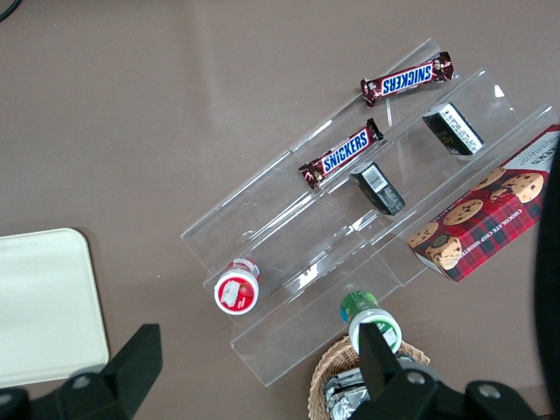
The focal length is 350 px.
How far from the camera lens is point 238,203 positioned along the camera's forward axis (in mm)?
581

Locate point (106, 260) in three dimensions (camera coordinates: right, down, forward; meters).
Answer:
(-0.302, 0.089, 0.588)

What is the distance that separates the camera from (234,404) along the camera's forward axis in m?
0.615

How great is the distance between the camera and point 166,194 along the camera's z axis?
0.580 m

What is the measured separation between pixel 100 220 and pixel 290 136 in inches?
13.67

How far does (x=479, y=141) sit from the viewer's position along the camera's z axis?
0.426 meters

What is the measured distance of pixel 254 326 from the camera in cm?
51.7

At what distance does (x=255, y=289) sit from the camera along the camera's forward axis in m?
0.439

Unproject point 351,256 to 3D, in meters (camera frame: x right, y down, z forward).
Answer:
(0.096, 0.072, 0.504)

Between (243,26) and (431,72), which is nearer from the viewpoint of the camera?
(431,72)

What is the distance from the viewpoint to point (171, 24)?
55.9 centimetres

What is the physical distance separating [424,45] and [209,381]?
67.4 cm

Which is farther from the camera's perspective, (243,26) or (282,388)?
(282,388)

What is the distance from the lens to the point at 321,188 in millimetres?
535

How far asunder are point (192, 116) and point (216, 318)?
345 millimetres

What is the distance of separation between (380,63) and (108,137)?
460 mm

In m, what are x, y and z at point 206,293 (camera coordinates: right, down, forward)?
(-0.135, 0.148, 0.597)

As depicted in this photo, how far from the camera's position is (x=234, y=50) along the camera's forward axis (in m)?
0.563

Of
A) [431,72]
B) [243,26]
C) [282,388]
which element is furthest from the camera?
[282,388]

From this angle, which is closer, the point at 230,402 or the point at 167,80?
the point at 167,80

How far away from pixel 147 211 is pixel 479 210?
487mm

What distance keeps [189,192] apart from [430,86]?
0.430 meters

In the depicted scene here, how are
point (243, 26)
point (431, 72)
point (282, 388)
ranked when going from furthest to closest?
1. point (282, 388)
2. point (243, 26)
3. point (431, 72)
